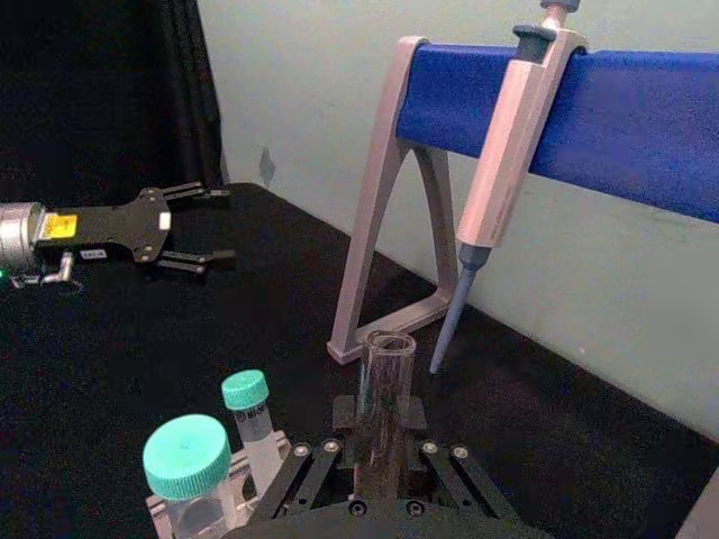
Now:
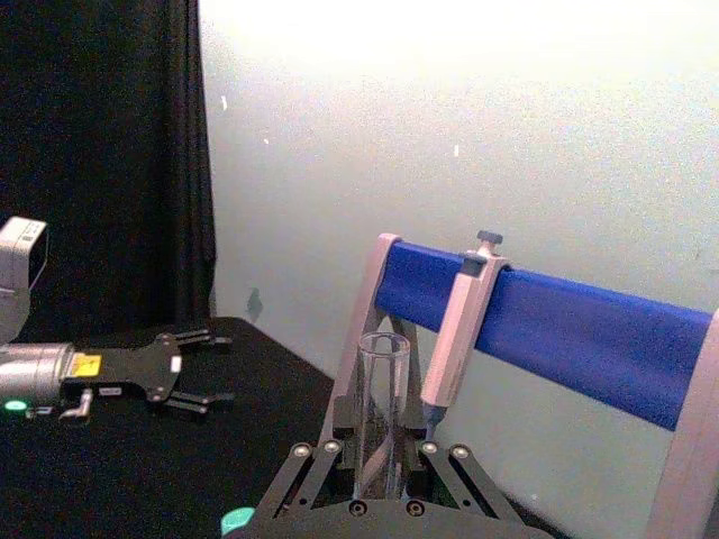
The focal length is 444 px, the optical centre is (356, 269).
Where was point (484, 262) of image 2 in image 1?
[552, 38]
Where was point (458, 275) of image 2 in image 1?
[512, 63]
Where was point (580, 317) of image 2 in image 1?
[698, 106]
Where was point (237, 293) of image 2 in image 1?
[247, 156]
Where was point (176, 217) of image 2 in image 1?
[169, 70]
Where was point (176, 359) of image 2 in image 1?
[165, 216]
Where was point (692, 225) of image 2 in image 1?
out of view
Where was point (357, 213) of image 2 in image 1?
[373, 35]
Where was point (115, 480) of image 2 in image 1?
[121, 345]
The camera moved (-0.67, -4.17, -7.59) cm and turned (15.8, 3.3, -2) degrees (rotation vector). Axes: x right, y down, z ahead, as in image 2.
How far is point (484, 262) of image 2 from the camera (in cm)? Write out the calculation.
Match in image 1: (552, 38)
Lens distortion: small
Corrected for the turn = (552, 38) rotated by (-15.8, -3.3, 2) degrees = (511, 186)
Parallax in y = 186 - 262 = -76 px
Pixels from centre = 186 - 269 = -83 px
Depth = (focal length * move down - pixels from centre * move ahead) / parallax = (444 * (-4.17) - (-83) * (-7.59)) / (-76) = (-1851.48 - 629.97) / (-76) = -2481.45 / (-76) = 32.7 cm
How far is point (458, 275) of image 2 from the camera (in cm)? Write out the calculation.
Match in image 1: (512, 63)
Lens distortion: small
Corrected for the turn = (512, 63) rotated by (-15.8, -3.3, 2) degrees = (477, 205)
Parallax in y = 205 - 275 = -70 px
Pixels from centre = 205 - 269 = -64 px
Depth = (focal length * move down - pixels from centre * move ahead) / parallax = (444 * (-4.17) - (-64) * (-7.59)) / (-70) = (-1851.48 - 485.76) / (-70) = -2337.24 / (-70) = 33.4 cm
